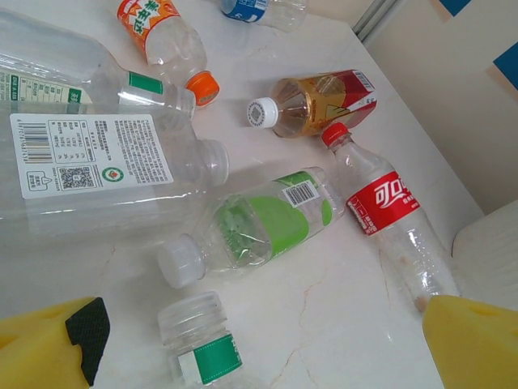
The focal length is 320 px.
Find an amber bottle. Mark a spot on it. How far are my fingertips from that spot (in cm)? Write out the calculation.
Where the fingertips would meet: at (264, 312), depth ≈ 9.4 cm
Amber bottle: at (316, 100), depth ≈ 33.2 cm
Forward = object depth - fingertip depth = 33.2 - 9.4 = 23.8 cm
Right of the fingertips ≈ 5.8 cm
Down from the fingertips ≈ -13.2 cm
Total distance = sqrt(forward^2 + right^2 + down^2) = sqrt(23.8^2 + 5.8^2 + (-13.2)^2) = 27.8 cm
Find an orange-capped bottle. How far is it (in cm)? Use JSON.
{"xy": [166, 41], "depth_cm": 29.3}
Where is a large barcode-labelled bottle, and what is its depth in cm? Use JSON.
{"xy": [98, 162], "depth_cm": 19.7}
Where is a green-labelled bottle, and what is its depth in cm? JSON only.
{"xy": [259, 223], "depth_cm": 22.4}
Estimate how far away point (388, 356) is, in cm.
28.7
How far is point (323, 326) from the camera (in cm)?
27.2
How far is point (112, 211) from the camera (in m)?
0.190
